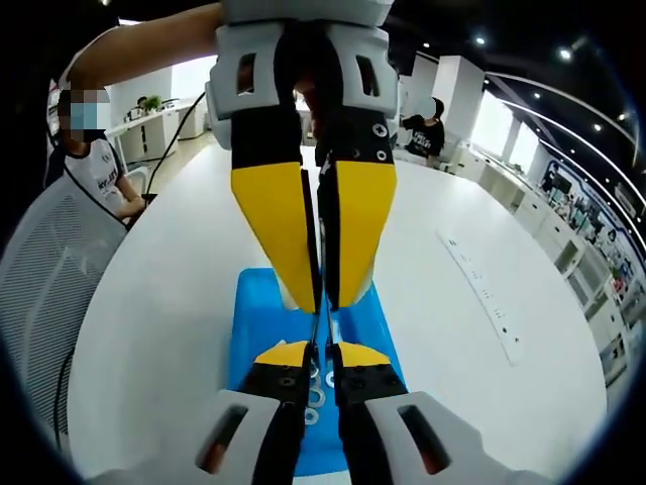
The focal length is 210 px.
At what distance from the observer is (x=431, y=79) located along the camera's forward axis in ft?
8.977

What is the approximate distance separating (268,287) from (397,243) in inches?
8.95

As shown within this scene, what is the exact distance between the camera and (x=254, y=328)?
18.6 centimetres

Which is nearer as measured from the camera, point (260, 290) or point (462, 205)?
point (260, 290)

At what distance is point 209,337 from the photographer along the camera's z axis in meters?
0.175

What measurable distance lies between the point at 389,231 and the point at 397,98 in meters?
0.301

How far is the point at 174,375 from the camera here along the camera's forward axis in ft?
0.442

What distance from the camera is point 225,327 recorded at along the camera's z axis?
0.187m

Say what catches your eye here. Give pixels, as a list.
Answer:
- tweezers (329, 325)

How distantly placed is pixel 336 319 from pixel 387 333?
65mm

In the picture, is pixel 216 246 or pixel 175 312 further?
pixel 216 246

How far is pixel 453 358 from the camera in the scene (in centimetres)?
19.2

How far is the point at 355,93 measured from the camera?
65 millimetres

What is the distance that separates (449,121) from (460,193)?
3517mm

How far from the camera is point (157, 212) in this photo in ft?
0.979

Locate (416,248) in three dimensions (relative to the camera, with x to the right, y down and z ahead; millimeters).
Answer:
(153, 0, 335)

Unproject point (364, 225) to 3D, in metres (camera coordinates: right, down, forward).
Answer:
(0.013, -0.007, 0.068)

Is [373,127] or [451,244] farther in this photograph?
[451,244]
